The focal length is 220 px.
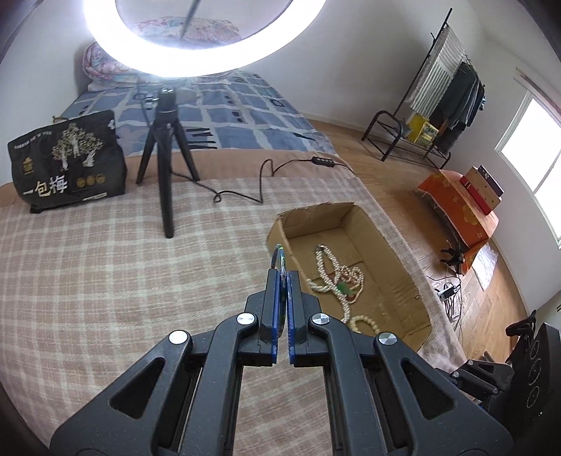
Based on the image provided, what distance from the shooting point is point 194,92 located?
2.309 ft

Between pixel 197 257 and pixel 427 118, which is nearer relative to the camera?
pixel 197 257

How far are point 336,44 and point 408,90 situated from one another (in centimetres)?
69.7

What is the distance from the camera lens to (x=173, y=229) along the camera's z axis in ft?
0.952

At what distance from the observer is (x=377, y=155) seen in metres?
1.723

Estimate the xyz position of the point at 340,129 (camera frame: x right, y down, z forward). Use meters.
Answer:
(0.548, -0.842, 1.817)

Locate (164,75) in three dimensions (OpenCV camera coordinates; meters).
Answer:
(-0.127, -0.159, 0.170)

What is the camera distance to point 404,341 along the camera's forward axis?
0.872 ft

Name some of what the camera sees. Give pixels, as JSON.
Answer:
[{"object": "thin dark bangle", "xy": [279, 254]}]

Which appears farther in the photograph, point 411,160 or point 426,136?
point 411,160

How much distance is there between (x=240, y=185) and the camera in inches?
15.73

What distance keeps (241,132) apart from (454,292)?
3.773 feet

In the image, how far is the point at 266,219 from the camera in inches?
14.46

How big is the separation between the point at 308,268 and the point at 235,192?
0.179 metres

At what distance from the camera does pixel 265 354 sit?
6.6 centimetres

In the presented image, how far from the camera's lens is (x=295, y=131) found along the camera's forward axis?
70.1 centimetres

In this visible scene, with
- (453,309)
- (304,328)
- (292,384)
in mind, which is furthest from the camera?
(453,309)

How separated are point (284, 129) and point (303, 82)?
42.86 inches
